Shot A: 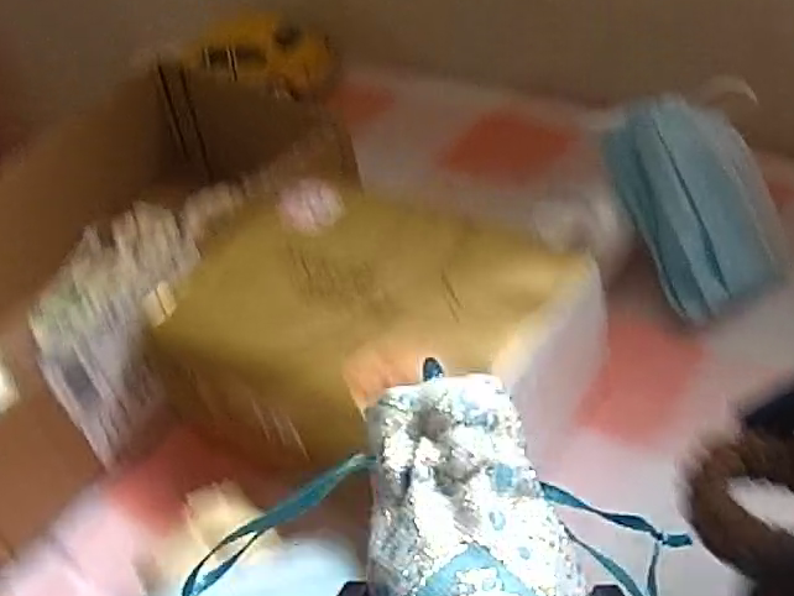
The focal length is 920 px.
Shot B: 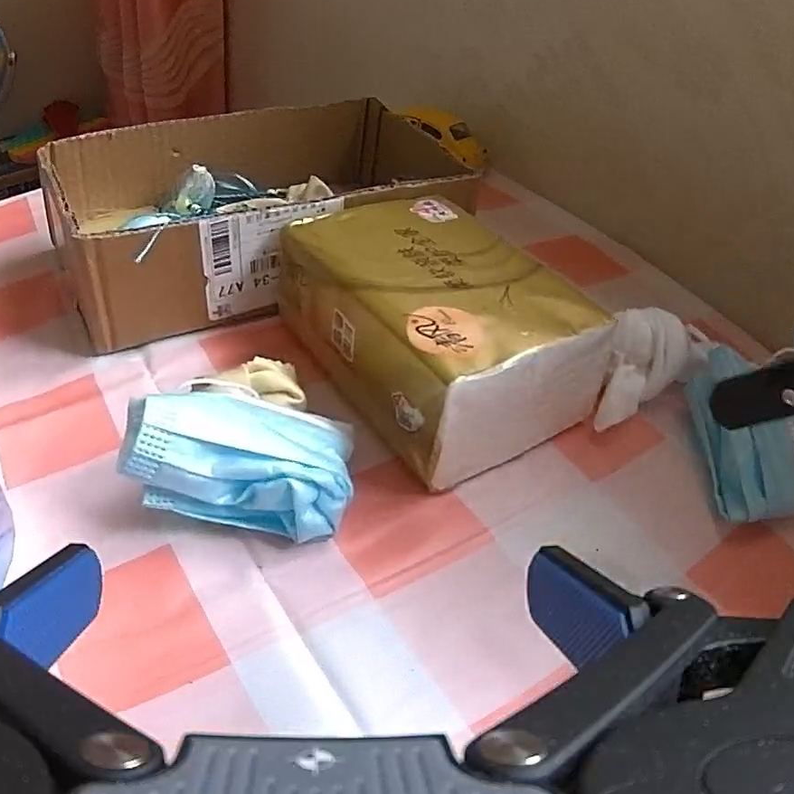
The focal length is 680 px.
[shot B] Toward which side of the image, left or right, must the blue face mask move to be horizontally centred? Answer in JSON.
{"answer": "right"}

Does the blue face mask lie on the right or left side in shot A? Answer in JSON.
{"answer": "right"}

